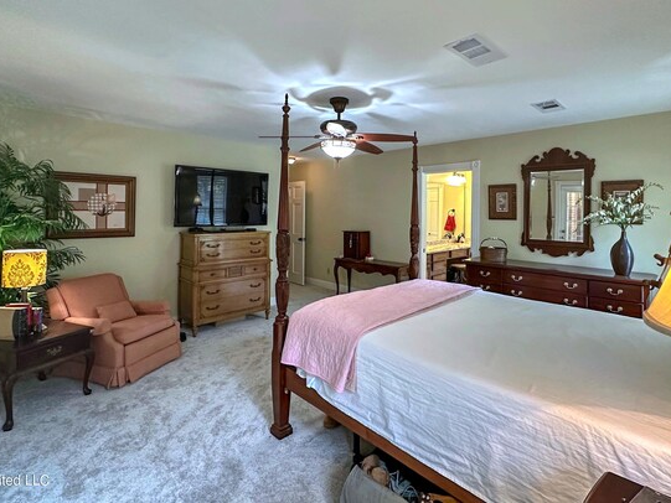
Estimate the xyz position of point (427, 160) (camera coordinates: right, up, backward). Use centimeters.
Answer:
(134, 133, -539)

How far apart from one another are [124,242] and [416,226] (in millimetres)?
3400

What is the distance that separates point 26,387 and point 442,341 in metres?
3.46

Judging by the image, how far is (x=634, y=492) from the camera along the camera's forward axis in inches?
35.1

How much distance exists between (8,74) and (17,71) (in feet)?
0.54

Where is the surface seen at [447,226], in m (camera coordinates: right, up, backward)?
(2.20, 0.50, -7.26)

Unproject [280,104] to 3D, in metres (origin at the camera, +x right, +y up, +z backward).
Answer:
(-0.50, 1.35, -3.42)

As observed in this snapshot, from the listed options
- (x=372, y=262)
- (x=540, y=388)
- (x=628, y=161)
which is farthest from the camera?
(x=372, y=262)

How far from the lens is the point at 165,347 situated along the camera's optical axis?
3.61 metres

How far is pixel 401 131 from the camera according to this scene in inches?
174

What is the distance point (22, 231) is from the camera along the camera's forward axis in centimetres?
305

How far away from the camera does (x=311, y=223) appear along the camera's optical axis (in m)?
7.43

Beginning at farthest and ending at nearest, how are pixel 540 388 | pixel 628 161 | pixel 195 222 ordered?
pixel 195 222, pixel 628 161, pixel 540 388

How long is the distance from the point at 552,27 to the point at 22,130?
4625 mm

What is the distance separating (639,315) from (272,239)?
14.8 feet

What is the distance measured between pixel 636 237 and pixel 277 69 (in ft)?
12.5

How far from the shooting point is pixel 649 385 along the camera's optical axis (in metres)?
1.34

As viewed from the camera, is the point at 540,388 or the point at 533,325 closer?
the point at 540,388

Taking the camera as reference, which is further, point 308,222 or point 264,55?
point 308,222

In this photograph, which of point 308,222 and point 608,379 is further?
point 308,222

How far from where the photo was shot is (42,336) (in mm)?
2736

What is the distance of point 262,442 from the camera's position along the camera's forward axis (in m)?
2.41

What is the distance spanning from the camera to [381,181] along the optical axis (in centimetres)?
603
